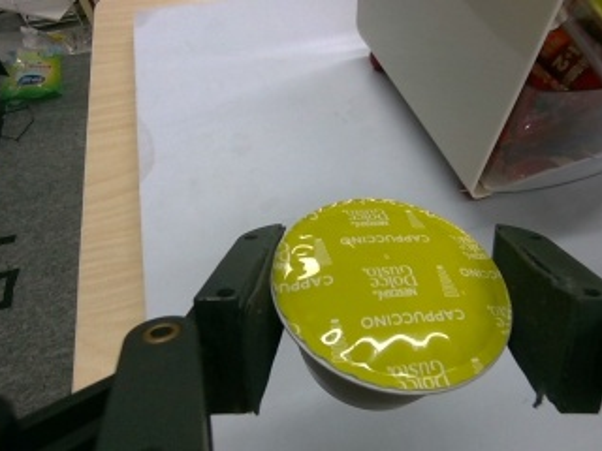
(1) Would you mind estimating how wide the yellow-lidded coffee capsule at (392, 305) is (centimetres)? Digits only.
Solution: 5.0
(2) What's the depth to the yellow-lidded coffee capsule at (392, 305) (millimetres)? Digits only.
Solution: 83
